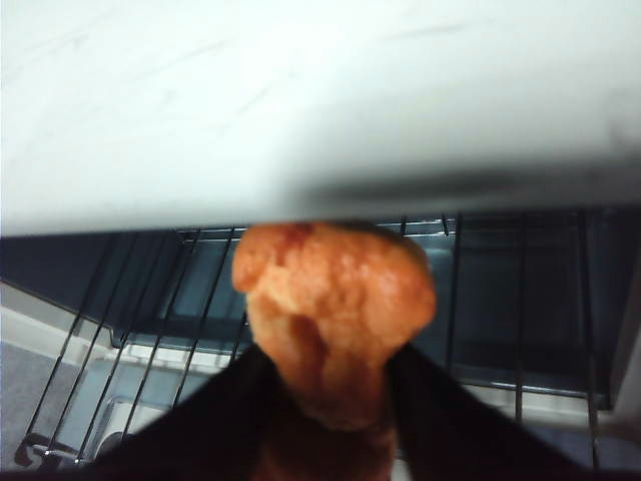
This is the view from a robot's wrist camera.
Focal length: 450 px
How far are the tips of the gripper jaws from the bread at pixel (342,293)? about 33 mm
